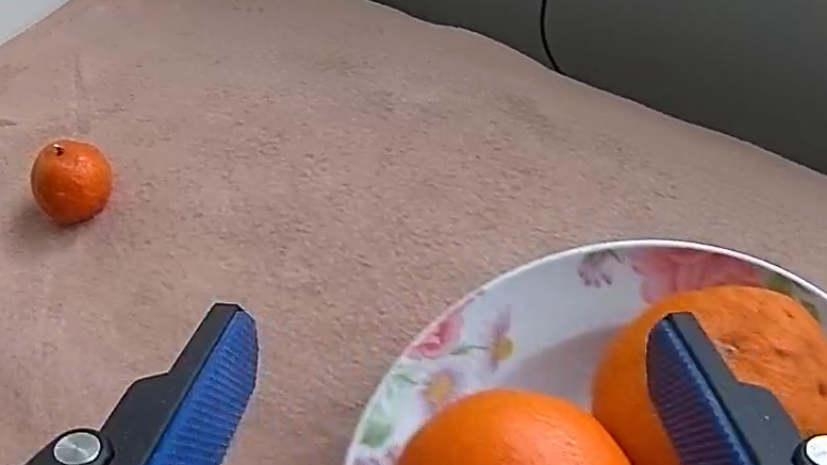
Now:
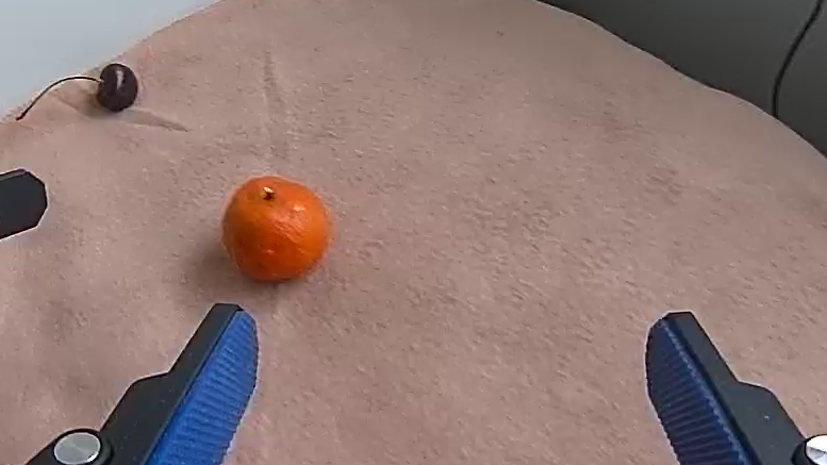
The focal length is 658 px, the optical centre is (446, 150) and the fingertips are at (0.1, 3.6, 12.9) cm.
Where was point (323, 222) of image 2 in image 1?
[104, 170]
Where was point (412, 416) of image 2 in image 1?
[167, 305]
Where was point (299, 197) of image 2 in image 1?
[83, 150]
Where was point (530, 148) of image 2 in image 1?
[272, 94]
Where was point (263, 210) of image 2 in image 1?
[55, 162]
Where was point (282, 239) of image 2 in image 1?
[70, 183]
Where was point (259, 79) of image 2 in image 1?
[70, 76]
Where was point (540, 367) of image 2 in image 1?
[265, 256]
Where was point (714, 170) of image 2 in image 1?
[427, 88]
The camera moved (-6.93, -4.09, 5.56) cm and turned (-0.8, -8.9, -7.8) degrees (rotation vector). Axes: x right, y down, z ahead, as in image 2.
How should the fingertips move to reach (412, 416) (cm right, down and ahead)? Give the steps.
Match in image 1: (167, 305)
Lens distortion: significant, but it mostly cancels in the depth
Corrected for the turn = (167, 305) rotated by (0.8, 8.9, 7.8) degrees = (265, 257)
Parallax in y = 257 − 416 = -159 px
Pixels from centre = 257 − 150 = 107 px
Depth = (focal length × move down − pixels from centre × move ahead) / parallax = (658 × (-4.09) − 107 × 5.56) / (-159) = (-2691.22 − 594.92) / (-159) = -3286.14 / (-159) = 20.7 cm
Right of the camera ≈ -1.1 cm
Down from the camera ≈ 8.9 cm
From the fingertips = (right, down, depth) − fingertips = (-1.1, 8.9, 20.7) − (0.1, 3.6, 12.9) = (-1.2, 5.3, 7.8) cm
If I closed now, would that point be between the fingertips? no
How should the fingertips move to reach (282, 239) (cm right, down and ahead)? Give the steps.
Match in image 1: (70, 183)
Lens distortion: significant, but it mostly cancels in the depth
Corrected for the turn = (70, 183) rotated by (0.8, 8.9, 7.8) degrees = (195, 131)
Parallax in y = 131 − 239 = -108 px
Pixels from centre = 131 − 150 = -19 px
Depth = (focal length × move down − pixels from centre × move ahead) / parallax = (658 × (-4.09) − (-19) × 5.56) / (-108) = (-2691.22 − (-105.64)) / (-108) = -2585.58 / (-108) = 23.9 cm
Right of the camera ≈ -6.1 cm
Down from the camera ≈ 3.4 cm
From the fingertips = (right, down, depth) − fingertips = (-6.1, 3.4, 23.9) − (0.1, 3.6, 12.9) = (-6.2, -0.2, 11.0) cm
If I closed now, would that point be between the fingertips? no
